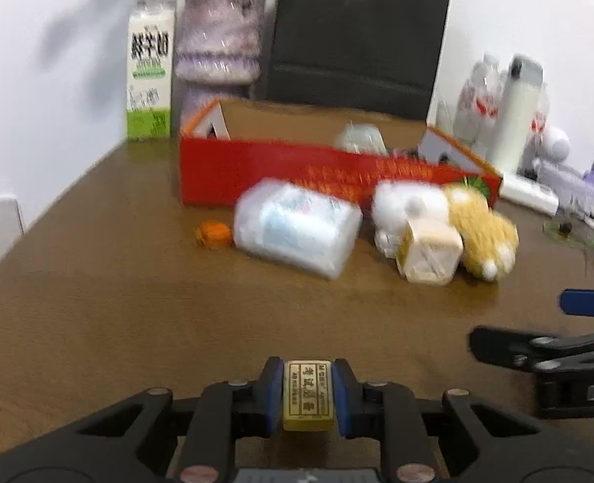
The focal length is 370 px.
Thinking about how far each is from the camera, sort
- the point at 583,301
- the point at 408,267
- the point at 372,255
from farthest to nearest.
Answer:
1. the point at 372,255
2. the point at 408,267
3. the point at 583,301

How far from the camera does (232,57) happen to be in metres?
0.49

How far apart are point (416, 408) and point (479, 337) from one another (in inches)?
3.83

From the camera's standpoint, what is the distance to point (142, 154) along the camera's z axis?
49.0cm

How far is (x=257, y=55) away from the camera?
522mm

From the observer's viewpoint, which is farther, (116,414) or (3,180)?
(3,180)

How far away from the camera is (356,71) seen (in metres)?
0.52

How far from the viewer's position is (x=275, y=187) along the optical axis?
29.9 centimetres

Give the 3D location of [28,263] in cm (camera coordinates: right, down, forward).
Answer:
(-22.5, 1.3, 25.0)

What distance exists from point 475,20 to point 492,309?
60.0 cm

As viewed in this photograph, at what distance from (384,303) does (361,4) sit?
457 millimetres

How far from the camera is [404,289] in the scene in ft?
0.91

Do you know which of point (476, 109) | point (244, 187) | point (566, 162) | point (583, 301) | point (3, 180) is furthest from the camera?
point (566, 162)

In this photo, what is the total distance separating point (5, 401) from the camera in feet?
0.47

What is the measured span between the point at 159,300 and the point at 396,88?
47.2 centimetres

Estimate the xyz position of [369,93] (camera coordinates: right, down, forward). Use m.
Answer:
(0.110, -0.231, 0.534)

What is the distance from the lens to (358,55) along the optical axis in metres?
0.51

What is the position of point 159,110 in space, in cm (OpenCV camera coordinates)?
(-22.0, -21.3, 54.2)

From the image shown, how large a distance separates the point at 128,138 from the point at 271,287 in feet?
1.45

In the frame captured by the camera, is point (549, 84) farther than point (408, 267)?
Yes

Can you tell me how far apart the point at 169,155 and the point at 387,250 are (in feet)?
1.11

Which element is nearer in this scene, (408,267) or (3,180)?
(408,267)

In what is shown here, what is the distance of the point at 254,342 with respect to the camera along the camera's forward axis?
21.4 cm
